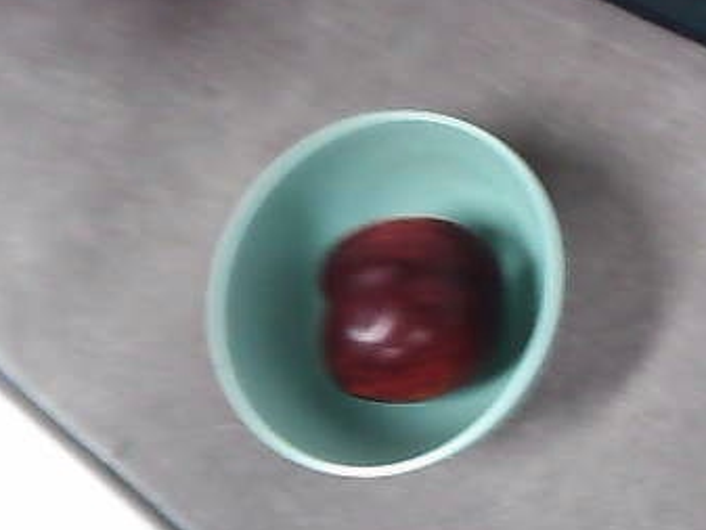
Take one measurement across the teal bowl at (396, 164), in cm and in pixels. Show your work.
Real size ≈ 11.7 cm
Edge pixels: (210, 294), (562, 294)
Apparent size = 562 - 210 = 352 px
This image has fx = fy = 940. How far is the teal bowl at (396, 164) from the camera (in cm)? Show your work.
Distance = focal length * real size / apparent size = 940 * 11.7 / 352 = 31.2 cm
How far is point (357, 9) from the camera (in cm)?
38.9
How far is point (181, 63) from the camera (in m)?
0.419
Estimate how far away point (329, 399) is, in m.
0.335
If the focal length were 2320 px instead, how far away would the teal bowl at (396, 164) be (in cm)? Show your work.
Distance = focal length * real size / apparent size = 2320 * 11.7 / 352 = 77.1 cm
